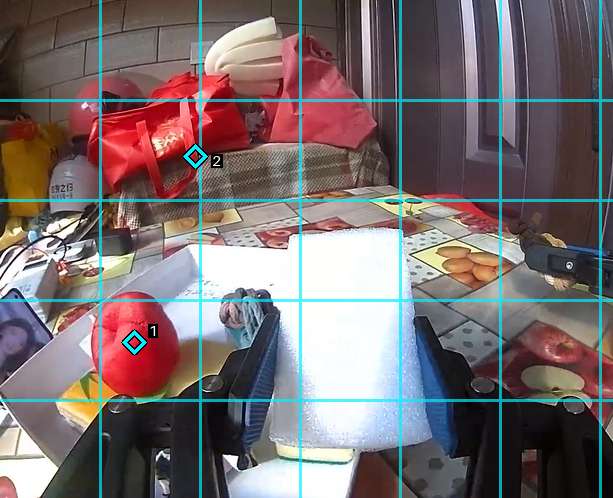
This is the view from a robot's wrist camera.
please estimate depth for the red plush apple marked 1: About 156 mm.
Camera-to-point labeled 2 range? About 674 mm.
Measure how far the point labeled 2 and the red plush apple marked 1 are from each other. About 598 mm.
